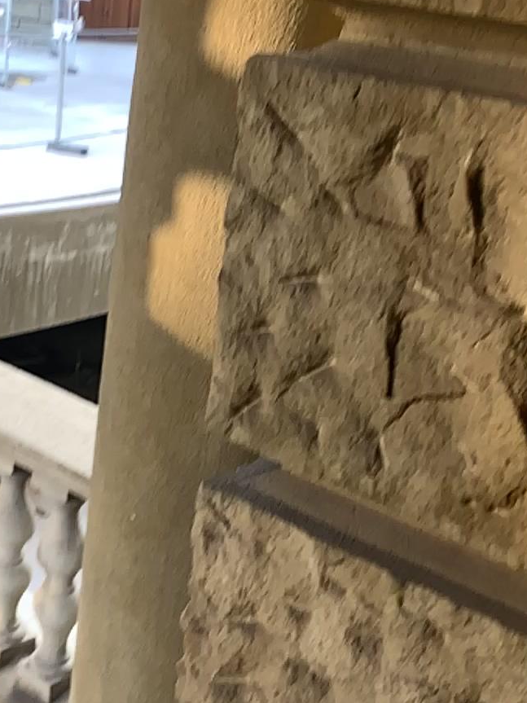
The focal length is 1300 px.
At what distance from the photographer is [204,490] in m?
1.58

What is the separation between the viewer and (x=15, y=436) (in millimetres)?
3531

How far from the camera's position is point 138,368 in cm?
212

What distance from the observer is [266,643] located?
1524 mm

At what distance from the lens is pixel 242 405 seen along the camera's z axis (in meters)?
1.48

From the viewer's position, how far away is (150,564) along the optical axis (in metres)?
2.20

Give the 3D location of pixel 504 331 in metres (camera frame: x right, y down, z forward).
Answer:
(0.23, -0.02, 1.25)

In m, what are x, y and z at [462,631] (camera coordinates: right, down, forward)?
(0.20, 0.28, 1.35)

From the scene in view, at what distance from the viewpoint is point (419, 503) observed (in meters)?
1.37

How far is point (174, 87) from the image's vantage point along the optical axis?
1.96 meters

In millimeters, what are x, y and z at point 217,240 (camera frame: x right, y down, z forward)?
(-65, -158, 1842)

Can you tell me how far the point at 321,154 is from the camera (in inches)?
53.1
